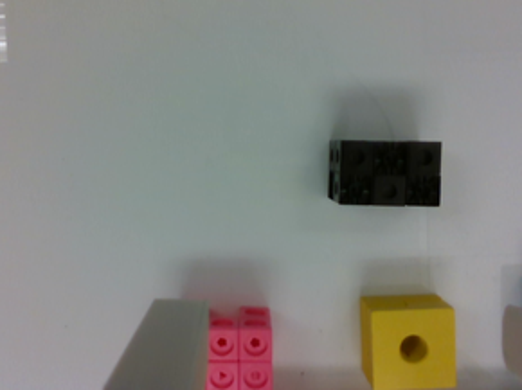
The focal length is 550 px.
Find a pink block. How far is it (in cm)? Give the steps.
Position in the image: (254, 329)
Edges: (240, 335), (270, 335)
Span in the image = 270 - 240 = 30 px
Physical span: about 1.8 cm
Depth = focal length * physical span / span in the image = 550 * 1.8 / 30 = 33.0 cm
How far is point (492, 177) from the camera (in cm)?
35.7
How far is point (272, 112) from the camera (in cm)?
35.4
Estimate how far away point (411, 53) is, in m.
0.35
